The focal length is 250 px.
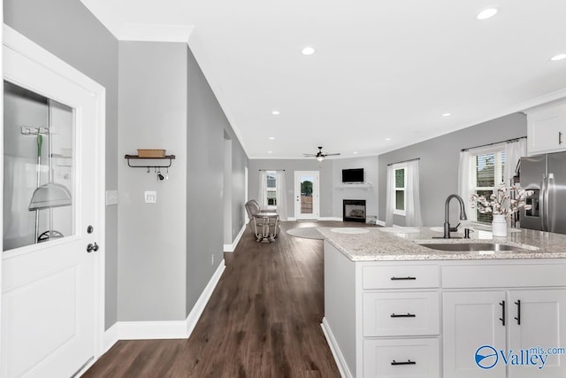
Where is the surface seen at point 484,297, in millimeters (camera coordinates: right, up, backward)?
(1239, -664, -1541)

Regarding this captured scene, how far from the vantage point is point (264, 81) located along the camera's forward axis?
303 cm

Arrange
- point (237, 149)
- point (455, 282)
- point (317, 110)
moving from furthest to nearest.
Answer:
point (237, 149) → point (317, 110) → point (455, 282)

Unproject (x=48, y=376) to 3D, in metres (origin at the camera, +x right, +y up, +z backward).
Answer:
(-1.43, -1.15, -1.53)

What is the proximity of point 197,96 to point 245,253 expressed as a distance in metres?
3.37

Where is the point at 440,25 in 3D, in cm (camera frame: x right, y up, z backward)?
(128, 133, -203)

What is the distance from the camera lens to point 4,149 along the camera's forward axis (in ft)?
4.29

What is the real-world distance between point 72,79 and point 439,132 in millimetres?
6406

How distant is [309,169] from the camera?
10211 mm

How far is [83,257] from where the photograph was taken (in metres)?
1.80

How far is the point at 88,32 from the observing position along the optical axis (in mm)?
1835

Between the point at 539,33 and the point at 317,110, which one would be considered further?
the point at 317,110

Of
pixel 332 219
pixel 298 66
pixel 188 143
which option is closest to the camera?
pixel 188 143

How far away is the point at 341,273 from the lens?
69.1 inches

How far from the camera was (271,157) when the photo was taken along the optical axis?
32.4ft

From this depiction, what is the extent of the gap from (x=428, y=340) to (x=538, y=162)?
313cm

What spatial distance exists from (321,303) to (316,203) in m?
7.55

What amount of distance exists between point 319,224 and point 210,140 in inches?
270

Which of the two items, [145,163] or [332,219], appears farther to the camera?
[332,219]

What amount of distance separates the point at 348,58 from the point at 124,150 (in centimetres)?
230

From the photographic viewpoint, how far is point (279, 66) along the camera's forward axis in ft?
8.81

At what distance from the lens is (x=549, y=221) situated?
9.78 feet
